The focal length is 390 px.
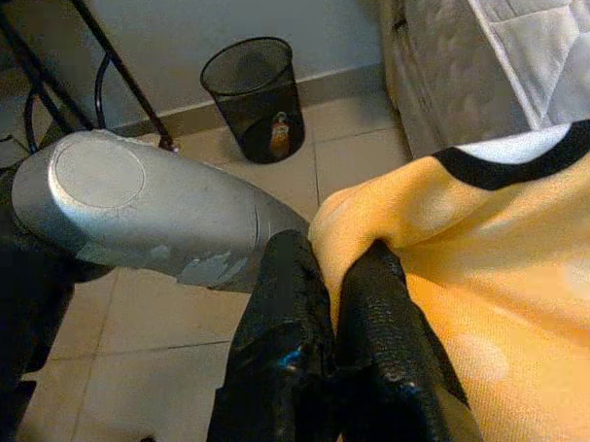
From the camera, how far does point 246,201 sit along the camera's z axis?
1.014 feet

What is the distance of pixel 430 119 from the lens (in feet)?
2.402

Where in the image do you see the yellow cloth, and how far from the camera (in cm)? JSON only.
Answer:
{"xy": [487, 280], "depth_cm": 9.9}

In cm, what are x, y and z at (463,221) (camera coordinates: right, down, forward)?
(4.0, 0.0, 9.4)

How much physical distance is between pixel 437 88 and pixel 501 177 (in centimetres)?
64.4

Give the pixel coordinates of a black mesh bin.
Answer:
(255, 95)

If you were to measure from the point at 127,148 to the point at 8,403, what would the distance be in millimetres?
160

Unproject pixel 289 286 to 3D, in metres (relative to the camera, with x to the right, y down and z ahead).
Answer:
(-0.001, 0.011, 0.068)

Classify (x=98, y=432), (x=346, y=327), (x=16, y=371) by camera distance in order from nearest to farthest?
(x=346, y=327) < (x=16, y=371) < (x=98, y=432)

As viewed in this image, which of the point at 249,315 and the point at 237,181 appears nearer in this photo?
the point at 249,315

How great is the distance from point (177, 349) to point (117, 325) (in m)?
0.179

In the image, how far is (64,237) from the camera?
232 mm

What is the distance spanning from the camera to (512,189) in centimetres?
8.9

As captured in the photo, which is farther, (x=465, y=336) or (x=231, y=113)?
(x=231, y=113)

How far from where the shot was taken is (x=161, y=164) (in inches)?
10.43

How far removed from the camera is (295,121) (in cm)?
101.6

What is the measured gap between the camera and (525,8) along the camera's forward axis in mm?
378

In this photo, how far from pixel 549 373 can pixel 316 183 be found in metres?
0.931

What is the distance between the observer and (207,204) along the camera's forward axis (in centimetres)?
27.8
